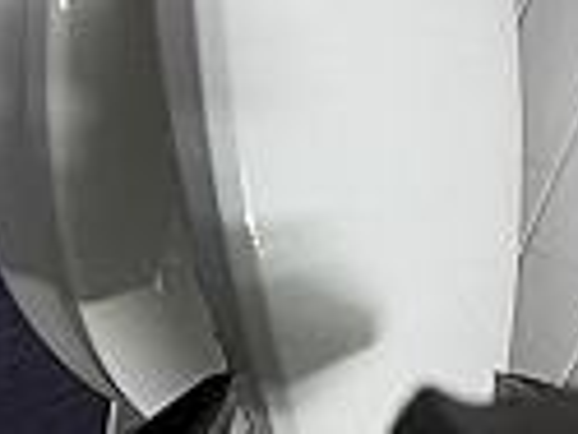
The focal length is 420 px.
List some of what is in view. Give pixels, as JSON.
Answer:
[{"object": "lid", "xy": [367, 196]}]

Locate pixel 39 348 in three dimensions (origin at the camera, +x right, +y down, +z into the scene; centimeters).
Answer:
(-40.3, 21.3, 65.7)

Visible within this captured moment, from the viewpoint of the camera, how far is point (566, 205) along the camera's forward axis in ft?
1.295

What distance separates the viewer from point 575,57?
0.387 meters

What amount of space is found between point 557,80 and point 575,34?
4.2 centimetres

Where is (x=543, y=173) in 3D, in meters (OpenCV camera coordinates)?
(0.246, -0.042, 0.404)

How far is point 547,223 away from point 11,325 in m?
0.715

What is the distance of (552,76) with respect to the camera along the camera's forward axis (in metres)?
0.396

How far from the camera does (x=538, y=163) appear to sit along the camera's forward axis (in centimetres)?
40.5

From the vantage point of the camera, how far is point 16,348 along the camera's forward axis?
0.628 m

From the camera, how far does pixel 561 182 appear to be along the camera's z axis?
396mm

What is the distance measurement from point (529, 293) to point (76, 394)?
758mm

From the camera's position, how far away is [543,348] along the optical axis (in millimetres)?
411

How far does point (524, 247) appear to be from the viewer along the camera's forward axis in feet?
1.396
